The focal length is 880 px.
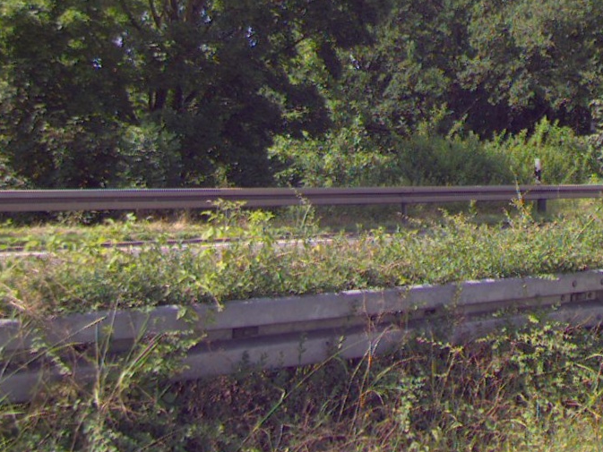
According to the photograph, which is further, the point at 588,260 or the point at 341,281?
the point at 588,260

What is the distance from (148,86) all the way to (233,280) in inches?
571

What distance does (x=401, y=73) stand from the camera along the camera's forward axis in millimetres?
29286

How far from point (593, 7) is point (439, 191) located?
41.5 feet

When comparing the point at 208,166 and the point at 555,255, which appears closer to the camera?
the point at 555,255

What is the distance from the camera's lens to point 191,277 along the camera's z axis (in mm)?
3718

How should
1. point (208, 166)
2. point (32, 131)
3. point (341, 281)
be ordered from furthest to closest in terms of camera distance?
point (208, 166) > point (32, 131) > point (341, 281)

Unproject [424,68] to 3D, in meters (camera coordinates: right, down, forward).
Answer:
(4.19, -5.14, 29.41)

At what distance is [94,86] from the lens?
16945mm

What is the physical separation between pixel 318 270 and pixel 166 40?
562 inches

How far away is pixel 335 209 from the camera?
18.3 metres

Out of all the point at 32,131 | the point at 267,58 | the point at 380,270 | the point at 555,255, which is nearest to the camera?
the point at 380,270

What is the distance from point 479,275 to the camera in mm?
4382

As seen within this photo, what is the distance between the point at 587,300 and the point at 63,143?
12668mm

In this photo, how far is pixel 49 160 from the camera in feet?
51.2

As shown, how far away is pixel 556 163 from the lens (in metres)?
22.5

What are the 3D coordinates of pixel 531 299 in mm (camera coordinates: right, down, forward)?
(1183, 362, 4485)

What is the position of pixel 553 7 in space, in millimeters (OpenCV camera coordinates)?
(7675, -6374, 25929)

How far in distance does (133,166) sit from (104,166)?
26.4 inches

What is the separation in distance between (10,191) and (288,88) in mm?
7724

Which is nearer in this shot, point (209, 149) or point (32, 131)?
point (32, 131)

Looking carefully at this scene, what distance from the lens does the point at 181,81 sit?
17732 mm

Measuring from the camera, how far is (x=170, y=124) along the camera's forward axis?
55.6ft
